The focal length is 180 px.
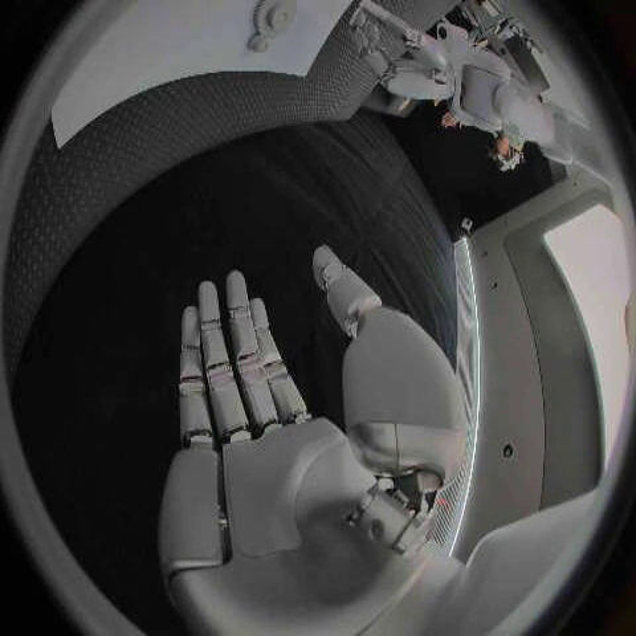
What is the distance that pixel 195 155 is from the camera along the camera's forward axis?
20.4 cm

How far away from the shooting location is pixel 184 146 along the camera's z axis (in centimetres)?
17.1

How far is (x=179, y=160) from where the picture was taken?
0.598 ft

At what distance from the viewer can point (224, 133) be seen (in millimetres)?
218

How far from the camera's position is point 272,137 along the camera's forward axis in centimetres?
32.2

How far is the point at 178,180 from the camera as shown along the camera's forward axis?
0.190m
